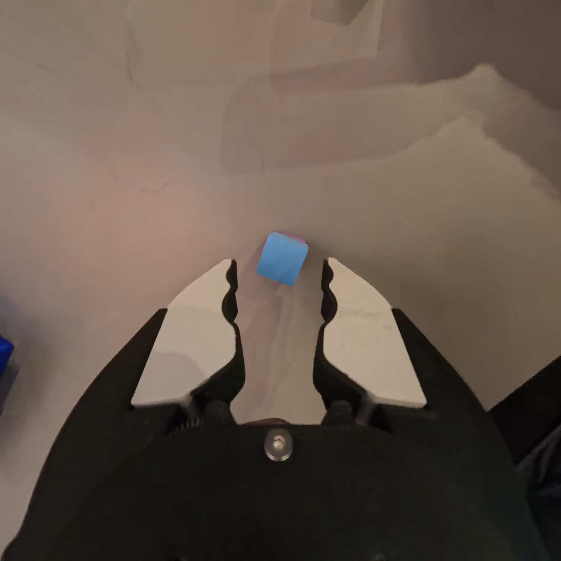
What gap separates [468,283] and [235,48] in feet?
0.782

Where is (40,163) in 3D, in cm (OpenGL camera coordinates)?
(-19.4, 9.5, -19.1)

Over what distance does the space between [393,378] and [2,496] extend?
500 millimetres

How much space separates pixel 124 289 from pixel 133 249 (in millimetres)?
39

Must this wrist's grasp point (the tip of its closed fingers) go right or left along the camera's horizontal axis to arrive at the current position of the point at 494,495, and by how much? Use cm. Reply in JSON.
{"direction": "right", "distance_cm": 4.1}

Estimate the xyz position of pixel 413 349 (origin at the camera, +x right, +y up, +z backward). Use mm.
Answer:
(42, -22, -74)

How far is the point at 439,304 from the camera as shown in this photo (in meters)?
0.187

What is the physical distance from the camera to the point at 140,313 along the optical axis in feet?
0.704

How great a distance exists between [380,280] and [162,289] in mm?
184

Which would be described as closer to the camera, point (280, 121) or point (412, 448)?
point (412, 448)

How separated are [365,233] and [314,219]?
0.040m

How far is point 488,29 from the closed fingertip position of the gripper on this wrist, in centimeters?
19.2

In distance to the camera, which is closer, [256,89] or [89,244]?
[256,89]

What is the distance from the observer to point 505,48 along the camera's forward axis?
146mm

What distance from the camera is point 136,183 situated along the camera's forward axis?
18.8 cm

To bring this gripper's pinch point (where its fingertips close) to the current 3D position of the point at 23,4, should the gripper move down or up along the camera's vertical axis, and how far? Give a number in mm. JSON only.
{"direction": "up", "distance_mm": 183}

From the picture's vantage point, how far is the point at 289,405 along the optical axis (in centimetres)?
22.2

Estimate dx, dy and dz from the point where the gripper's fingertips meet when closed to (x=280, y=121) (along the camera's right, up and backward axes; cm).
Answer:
(0.0, 10.3, -2.5)

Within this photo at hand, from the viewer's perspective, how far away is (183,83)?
0.168m

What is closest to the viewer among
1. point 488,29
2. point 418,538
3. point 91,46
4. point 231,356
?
point 418,538

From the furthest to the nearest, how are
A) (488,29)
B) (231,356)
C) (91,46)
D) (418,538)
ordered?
1. (91,46)
2. (488,29)
3. (231,356)
4. (418,538)

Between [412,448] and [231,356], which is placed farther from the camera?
[231,356]

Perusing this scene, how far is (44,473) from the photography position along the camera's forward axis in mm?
48

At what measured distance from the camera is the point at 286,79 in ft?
0.529

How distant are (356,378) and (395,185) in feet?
0.507

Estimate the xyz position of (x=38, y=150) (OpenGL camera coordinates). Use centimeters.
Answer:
(-19.4, 10.4, -18.9)

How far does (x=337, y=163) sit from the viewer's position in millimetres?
171
